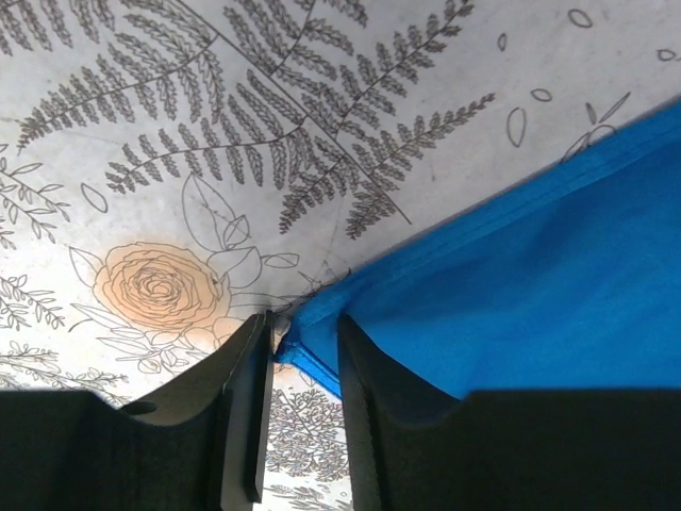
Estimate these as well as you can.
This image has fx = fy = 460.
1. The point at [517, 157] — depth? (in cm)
11.3
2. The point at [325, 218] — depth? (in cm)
12.3
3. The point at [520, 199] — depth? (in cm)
12.0
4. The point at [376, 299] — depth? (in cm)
14.0
